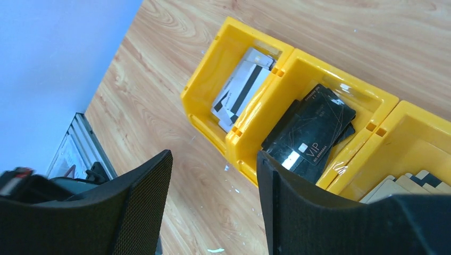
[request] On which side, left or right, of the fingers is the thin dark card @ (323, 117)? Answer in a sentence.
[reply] With respect to the fingers, the thin dark card @ (323, 117) is located on the right.
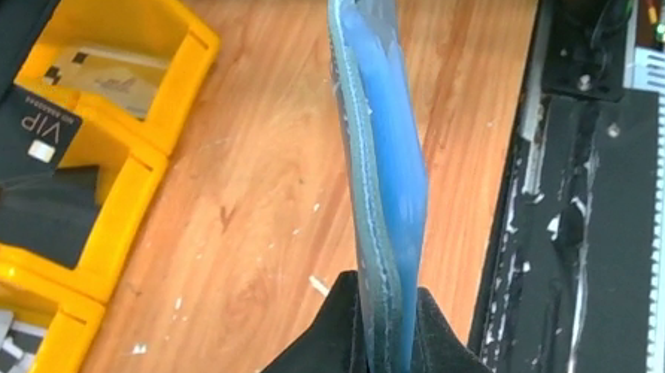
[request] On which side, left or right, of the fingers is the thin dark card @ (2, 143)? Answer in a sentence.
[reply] With respect to the fingers, the thin dark card @ (2, 143) is located on the left.
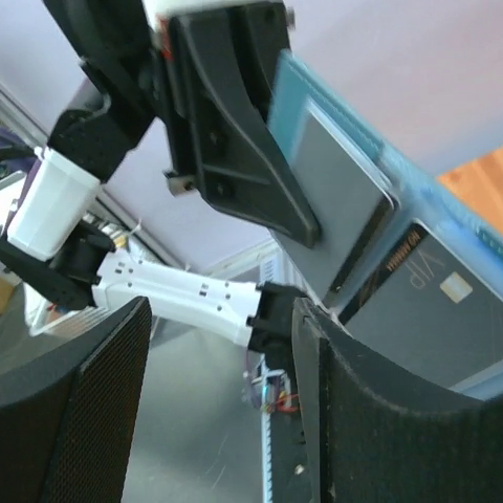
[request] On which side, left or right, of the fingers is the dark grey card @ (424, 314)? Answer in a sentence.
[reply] With respect to the fingers, the dark grey card @ (424, 314) is located on the right.
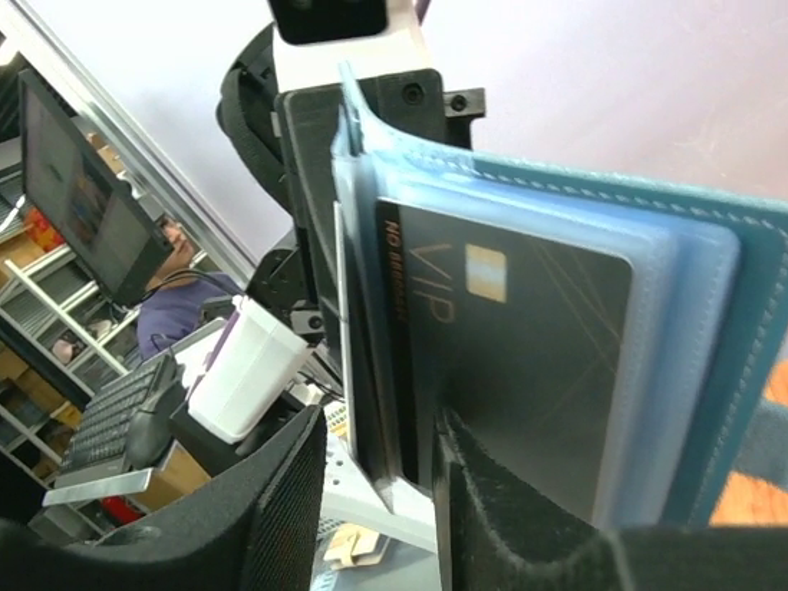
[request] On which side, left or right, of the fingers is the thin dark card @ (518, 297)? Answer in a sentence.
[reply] With respect to the fingers, the thin dark card @ (518, 297) is located on the right.
